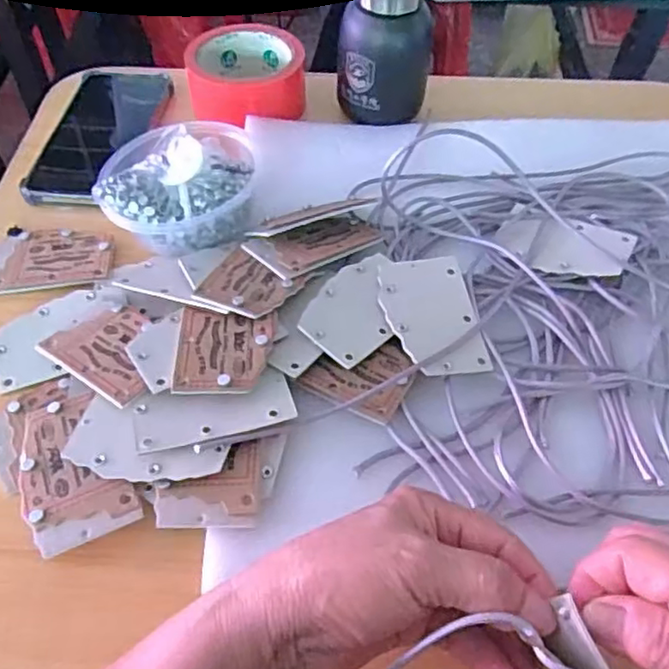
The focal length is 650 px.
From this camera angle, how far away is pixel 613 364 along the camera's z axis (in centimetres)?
38.8

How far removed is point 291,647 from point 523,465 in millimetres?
161

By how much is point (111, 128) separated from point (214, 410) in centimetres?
54.9

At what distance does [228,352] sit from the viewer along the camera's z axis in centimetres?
36.6

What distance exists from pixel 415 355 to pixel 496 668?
16.6 centimetres

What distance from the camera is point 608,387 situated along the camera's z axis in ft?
1.24

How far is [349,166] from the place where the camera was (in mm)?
510

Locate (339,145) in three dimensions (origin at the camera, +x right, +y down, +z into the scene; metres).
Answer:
(0.004, -0.153, 0.528)

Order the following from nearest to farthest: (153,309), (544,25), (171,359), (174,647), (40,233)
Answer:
(174,647) → (171,359) → (153,309) → (40,233) → (544,25)

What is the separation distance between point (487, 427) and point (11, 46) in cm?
81.4

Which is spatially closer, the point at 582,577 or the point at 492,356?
the point at 582,577

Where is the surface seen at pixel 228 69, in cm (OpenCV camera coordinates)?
(-9.5, -23.7, 58.3)

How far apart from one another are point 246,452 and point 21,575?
0.12m

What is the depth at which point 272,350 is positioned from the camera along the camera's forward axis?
0.38 metres

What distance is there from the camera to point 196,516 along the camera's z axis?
1.081 ft

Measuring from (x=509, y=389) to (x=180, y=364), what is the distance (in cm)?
18.6

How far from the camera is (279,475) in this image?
13.55 inches

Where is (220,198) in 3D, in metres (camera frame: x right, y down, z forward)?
(-0.075, -0.089, 0.428)

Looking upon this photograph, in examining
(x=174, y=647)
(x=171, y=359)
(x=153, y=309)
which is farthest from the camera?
(x=153, y=309)

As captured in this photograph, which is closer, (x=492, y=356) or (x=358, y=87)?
(x=492, y=356)

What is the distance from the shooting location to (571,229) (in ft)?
1.44

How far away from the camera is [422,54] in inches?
20.09

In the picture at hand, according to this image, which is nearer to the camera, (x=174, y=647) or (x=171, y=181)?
(x=174, y=647)
